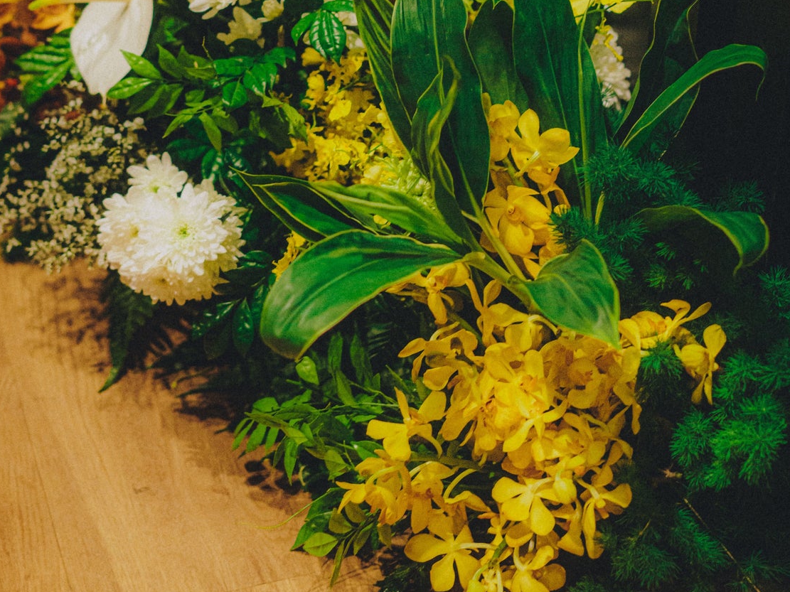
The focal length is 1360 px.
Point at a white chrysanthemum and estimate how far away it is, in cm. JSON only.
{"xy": [170, 233], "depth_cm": 85.6}
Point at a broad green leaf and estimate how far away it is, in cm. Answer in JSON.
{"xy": [435, 51], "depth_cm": 80.4}
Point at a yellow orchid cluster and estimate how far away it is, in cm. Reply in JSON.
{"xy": [515, 406], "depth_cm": 75.9}
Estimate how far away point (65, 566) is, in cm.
85.6
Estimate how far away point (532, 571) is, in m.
0.765
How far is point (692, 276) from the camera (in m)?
0.797
